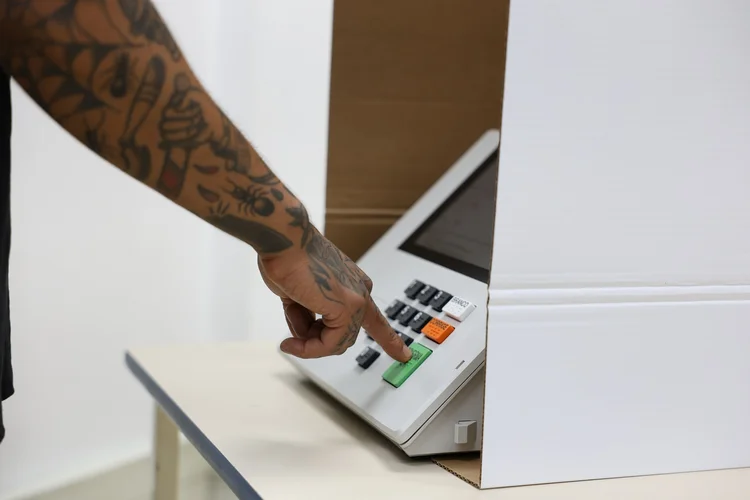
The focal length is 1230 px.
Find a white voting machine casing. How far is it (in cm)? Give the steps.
Position in the image: (426, 316)
Opposite edges: (396, 442), (489, 130)
Size in the image = sqrt((489 - 396)^2 + (442 - 130)^2) = 326 px
Physical size: about 28.4 cm
Distance from the camera = focal length * physical size / size in the image = 1230 * 28.4 / 326 = 107.2 cm
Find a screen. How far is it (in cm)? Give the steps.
Position in the image: (462, 226)
Opposite edges: (441, 265), (497, 154)
Size in the image = sqrt((497 - 441)^2 + (265 - 154)^2) = 124 px
Physical size: about 12.2 cm
Distance from the camera = focal length * physical size / size in the image = 1230 * 12.2 / 124 = 121.0 cm
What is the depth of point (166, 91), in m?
0.834
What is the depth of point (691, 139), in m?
0.938
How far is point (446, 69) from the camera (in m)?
1.326
